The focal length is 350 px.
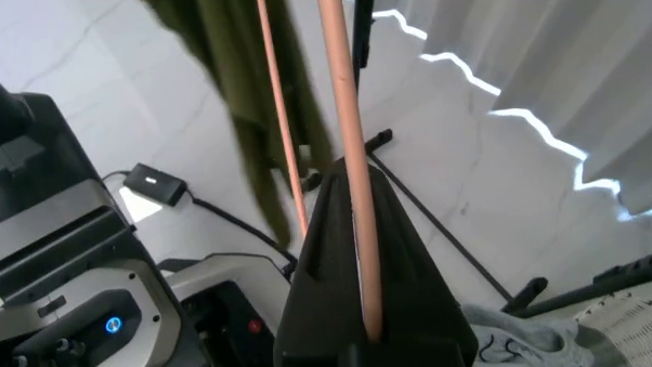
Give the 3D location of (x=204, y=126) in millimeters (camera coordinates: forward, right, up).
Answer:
(1421, -497, 234)

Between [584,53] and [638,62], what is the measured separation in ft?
0.51

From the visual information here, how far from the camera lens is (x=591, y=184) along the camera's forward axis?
126.6cm

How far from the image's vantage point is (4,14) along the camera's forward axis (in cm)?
174.6

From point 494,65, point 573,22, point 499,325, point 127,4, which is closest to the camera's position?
point 499,325

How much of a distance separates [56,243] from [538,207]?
1345mm

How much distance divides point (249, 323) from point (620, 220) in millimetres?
1268

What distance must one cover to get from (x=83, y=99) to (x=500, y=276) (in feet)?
5.79

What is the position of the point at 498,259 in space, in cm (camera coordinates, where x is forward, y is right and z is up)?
(113.8, 56.2, -24.7)

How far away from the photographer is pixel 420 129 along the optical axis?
1399mm

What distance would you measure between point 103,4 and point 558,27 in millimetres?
2092

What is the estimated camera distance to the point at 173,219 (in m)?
1.21

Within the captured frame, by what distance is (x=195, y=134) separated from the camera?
4.583 ft

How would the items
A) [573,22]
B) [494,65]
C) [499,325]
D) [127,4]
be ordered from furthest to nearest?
[127,4] → [494,65] → [573,22] → [499,325]

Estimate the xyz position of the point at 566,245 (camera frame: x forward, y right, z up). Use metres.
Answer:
(1.159, 0.801, -0.206)

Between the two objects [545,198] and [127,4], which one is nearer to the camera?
[545,198]

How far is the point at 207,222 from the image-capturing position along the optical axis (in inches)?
47.49

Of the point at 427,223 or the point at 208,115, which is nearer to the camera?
the point at 427,223

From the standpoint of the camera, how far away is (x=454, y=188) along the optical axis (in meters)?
1.27

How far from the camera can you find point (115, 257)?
43.1 cm

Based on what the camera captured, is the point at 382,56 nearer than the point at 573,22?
No

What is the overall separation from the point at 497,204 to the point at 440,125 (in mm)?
383

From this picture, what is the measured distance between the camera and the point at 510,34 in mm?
1308
